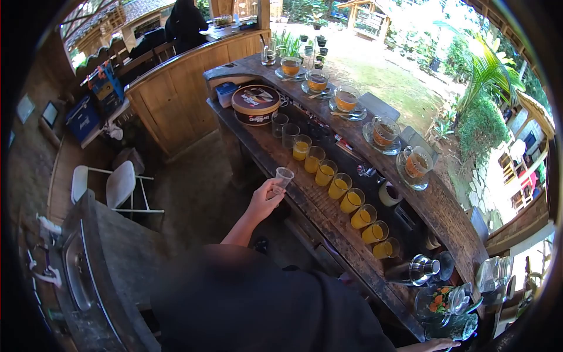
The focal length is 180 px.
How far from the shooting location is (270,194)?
0.488 metres

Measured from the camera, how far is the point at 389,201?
1.835 feet

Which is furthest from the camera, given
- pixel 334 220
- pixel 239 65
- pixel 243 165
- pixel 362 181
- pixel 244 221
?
pixel 243 165

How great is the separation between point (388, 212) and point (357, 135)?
11.47 inches

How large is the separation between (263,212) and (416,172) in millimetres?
445

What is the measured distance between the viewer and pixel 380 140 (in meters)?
0.477

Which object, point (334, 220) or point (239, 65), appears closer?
point (334, 220)

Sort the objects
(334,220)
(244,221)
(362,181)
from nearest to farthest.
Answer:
(244,221)
(334,220)
(362,181)

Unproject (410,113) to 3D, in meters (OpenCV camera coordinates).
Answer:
(2.671, -1.423, 2.933)

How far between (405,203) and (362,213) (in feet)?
0.696

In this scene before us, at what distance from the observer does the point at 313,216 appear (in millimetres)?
545

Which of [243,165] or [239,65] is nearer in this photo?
[239,65]

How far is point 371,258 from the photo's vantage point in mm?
481

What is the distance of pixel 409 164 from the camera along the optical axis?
43.3cm

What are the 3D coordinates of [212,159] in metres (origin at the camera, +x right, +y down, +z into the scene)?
(-0.729, -0.216, 1.719)

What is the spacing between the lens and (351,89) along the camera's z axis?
0.544m

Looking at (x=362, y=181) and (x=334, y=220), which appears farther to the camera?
(x=362, y=181)

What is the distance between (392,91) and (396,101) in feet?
1.610

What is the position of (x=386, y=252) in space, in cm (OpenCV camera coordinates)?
(31.5, 22.1, 46.1)

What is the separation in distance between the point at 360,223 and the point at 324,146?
0.327m

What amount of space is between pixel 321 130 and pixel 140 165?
199.3 cm

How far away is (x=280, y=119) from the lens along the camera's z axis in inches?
29.80

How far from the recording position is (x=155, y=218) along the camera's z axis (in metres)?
1.332
